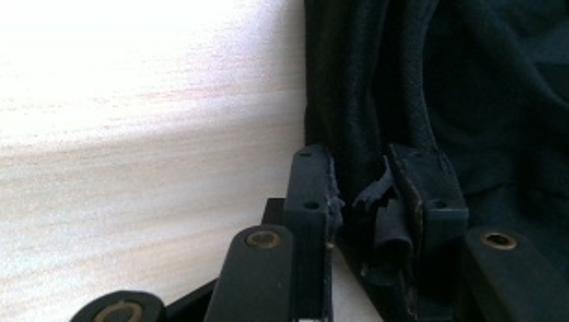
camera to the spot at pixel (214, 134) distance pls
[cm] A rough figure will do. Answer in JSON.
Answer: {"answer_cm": 14}
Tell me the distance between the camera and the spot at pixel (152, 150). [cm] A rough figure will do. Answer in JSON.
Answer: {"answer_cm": 13}
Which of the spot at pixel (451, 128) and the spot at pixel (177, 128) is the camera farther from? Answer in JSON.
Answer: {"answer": "spot at pixel (451, 128)"}
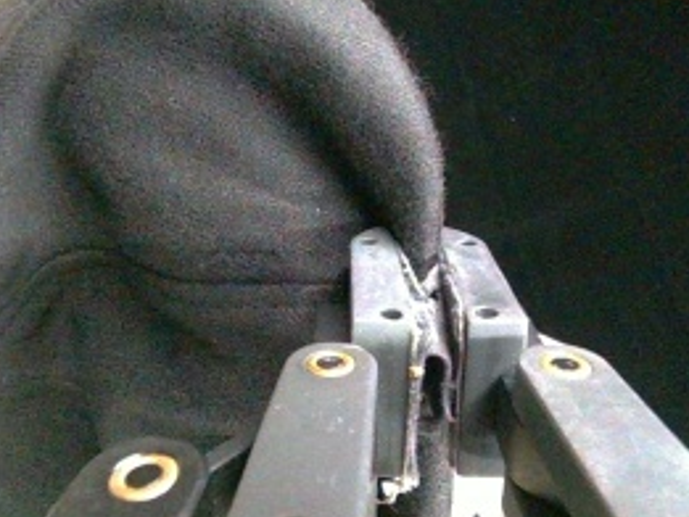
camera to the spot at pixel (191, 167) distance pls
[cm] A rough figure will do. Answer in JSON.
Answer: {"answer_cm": 13}
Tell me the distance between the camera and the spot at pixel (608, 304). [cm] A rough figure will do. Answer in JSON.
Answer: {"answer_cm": 119}
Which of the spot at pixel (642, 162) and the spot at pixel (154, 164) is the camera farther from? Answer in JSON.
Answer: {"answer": "spot at pixel (642, 162)"}
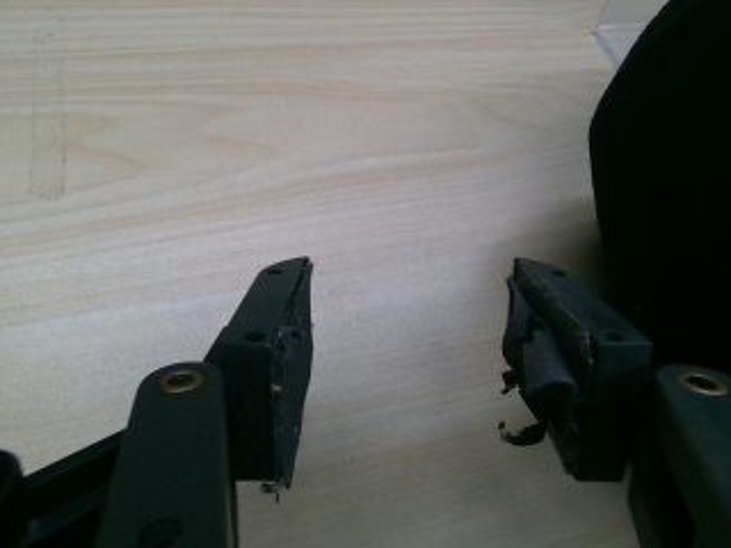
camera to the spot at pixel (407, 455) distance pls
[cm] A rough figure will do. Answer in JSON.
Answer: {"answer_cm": 13}
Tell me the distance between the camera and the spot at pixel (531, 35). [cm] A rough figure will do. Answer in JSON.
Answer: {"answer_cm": 22}
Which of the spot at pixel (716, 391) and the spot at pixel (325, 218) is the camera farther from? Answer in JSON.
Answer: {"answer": "spot at pixel (325, 218)"}
